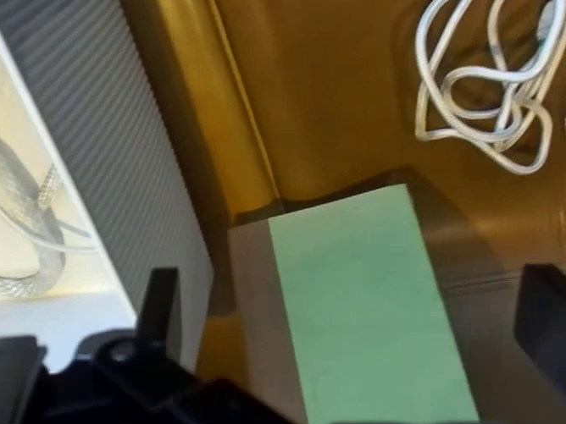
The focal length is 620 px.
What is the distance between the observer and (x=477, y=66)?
446 mm

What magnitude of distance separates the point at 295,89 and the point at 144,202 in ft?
0.471

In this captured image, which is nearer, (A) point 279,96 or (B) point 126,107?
(B) point 126,107

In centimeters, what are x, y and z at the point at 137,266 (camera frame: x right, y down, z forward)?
(-9.0, 3.3, 37.6)

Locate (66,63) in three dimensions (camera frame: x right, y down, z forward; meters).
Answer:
(-0.117, -0.080, 0.329)

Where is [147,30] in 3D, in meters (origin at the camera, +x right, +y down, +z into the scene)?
(-0.095, -0.126, 0.430)

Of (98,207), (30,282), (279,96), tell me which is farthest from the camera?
(30,282)

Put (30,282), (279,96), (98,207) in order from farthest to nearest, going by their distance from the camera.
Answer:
(30,282) → (279,96) → (98,207)

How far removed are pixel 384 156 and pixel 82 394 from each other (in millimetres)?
403

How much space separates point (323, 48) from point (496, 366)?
270 millimetres

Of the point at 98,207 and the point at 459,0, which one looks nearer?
the point at 98,207

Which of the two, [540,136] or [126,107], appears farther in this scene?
[540,136]

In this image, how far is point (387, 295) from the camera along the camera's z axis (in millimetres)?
447

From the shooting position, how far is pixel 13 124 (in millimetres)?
476

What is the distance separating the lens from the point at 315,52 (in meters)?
0.446

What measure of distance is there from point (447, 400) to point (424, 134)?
0.626 feet

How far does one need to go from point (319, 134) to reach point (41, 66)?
23.1 cm

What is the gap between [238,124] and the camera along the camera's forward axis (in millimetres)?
472

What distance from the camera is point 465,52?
441 mm

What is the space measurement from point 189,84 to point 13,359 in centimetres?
36.5

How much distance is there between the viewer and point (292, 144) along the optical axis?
48.6 cm

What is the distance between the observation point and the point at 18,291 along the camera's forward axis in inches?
22.61

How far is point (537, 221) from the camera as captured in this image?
20.05 inches
